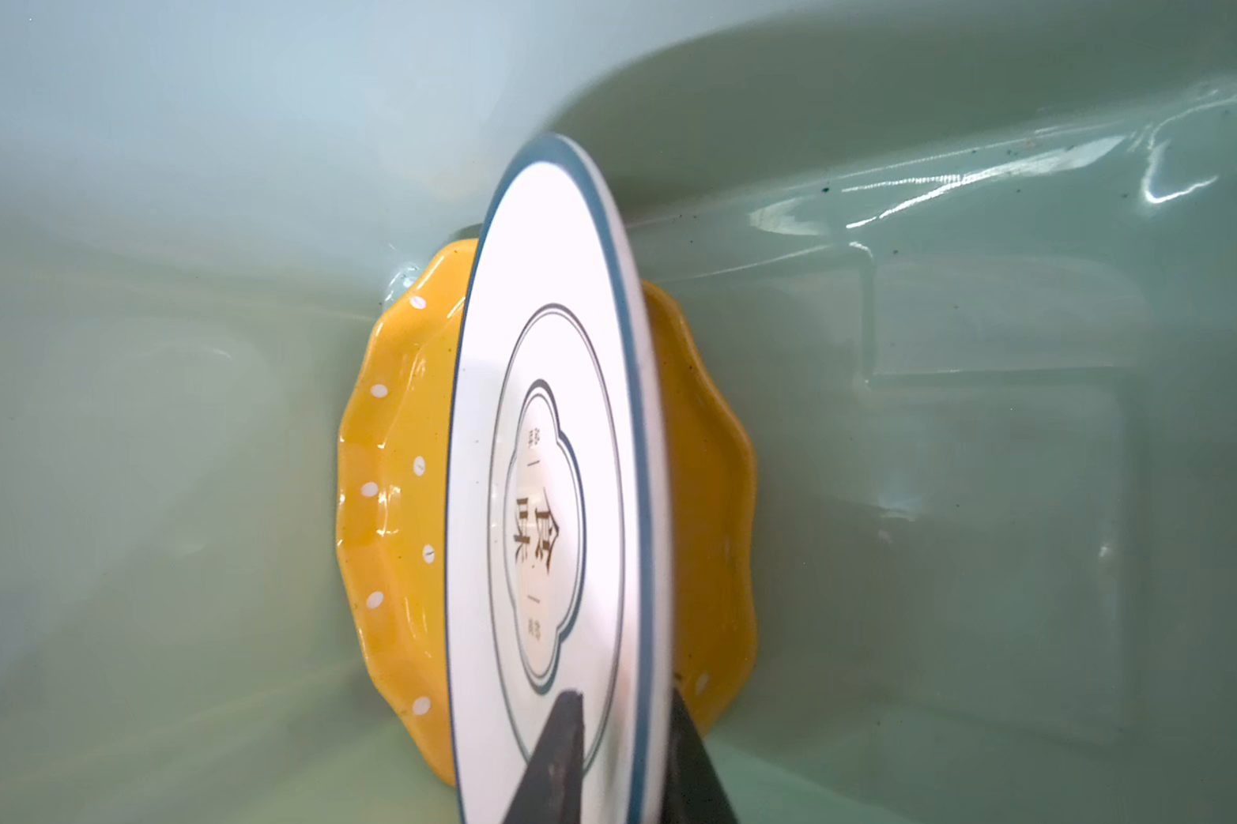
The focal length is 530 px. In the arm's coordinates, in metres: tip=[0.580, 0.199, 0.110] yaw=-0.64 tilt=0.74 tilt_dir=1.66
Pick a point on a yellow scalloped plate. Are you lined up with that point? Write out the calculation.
Yellow scalloped plate: at (390, 488)
Going straight down, the gripper lands at: (719, 623)
Error right in the picture ≈ -0.160 m
Error up in the picture ≈ 0.027 m
Picture right, in the arm's axes = (cos(yaw), sin(yaw)) = (cos(-0.64), sin(-0.64)) = (0.802, -0.597)
Picture up, in the arm's axes = (-sin(yaw), cos(yaw)) = (0.597, 0.802)
Move = error right * picture right + error up * picture up = -0.160 * (0.802, -0.597) + 0.027 * (0.597, 0.802) = (-0.112, 0.117) m
New position = tip + move = (0.580, 0.199) + (-0.112, 0.117) = (0.468, 0.316) m
Length of the move = sqrt((-0.112)^2 + 0.117^2) = 0.162 m
Lined up (within 0.02 m)? 0.162 >= 0.02, so no
